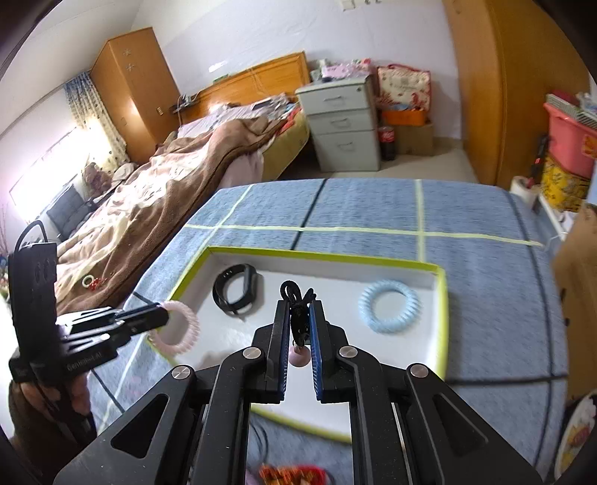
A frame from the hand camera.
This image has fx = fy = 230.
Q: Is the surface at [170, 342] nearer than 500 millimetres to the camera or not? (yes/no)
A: Yes
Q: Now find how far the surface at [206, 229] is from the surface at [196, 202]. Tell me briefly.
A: Looks like 352 millimetres.
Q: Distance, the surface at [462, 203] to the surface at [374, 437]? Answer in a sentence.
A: My estimate is 316 millimetres.
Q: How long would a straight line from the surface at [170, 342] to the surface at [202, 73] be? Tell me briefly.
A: Roughly 2338 millimetres.
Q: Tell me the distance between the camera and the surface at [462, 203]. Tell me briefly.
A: About 251 millimetres.
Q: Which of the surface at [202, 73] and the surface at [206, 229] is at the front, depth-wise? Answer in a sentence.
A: That's the surface at [206, 229].
